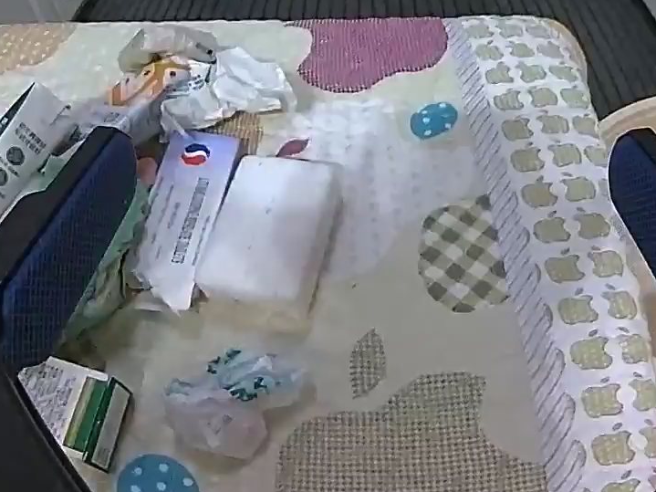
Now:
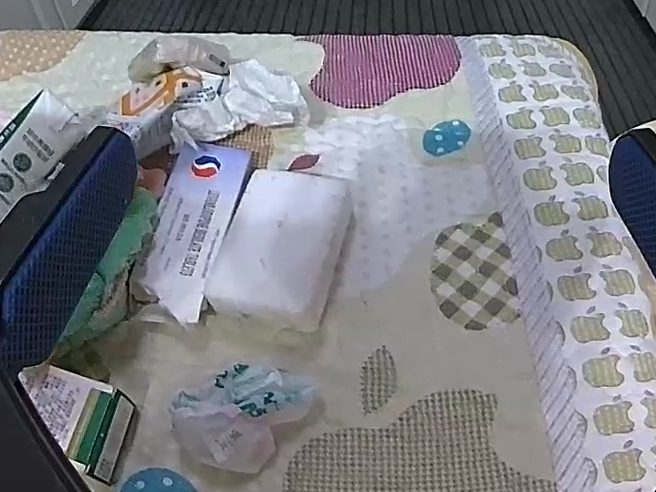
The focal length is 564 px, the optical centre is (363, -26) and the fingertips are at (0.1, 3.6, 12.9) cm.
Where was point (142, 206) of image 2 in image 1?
[134, 196]
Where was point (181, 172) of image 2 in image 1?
[171, 161]
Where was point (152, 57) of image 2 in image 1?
[141, 46]
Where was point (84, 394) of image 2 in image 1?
[80, 383]
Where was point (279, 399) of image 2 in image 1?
[269, 383]
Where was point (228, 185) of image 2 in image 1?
[218, 172]
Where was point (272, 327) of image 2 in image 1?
[263, 312]
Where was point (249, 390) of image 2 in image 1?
[239, 375]
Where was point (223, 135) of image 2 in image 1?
[213, 122]
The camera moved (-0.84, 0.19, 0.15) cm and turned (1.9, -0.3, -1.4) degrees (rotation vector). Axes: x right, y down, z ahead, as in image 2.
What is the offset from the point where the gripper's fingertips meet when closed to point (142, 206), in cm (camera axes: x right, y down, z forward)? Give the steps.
Match in image 1: (134, 196)
Lens distortion: too large to triangulate
Estimated depth: about 27.8 cm
Right of the camera: about -12.3 cm
Down from the camera: about 12.9 cm
Offset = (right, down, depth) - fingertips = (-12.3, 12.9, 27.8) - (0.1, 3.6, 12.9) = (-12.4, 9.3, 14.9) cm
Would closing now pinch that exact spot? no
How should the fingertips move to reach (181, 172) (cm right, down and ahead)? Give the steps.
Match in image 1: (171, 161)
Lens distortion: noticeable, but triangulation still works here
With the camera's turn undone = (171, 161) rotated by (-1.9, 0.3, 1.4) degrees = (167, 177)
Shift in x = 167 - 181 = -14 px
Pixels from centre = 167 - 363 = -196 px
Depth = (focal length * move right - pixels from centre * move ahead) / shift = (564 * (-0.84) - (-196) * 0.15) / (-14) = (-473.76 - (-29.4)) / (-14) = -444.36 / (-14) = 31.7 cm
Right of the camera: about -11.2 cm
Down from the camera: about 12.2 cm
Offset = (right, down, depth) - fingertips = (-11.2, 12.2, 31.7) - (0.1, 3.6, 12.9) = (-11.3, 8.6, 18.8) cm
Would closing now pinch that exact spot? no
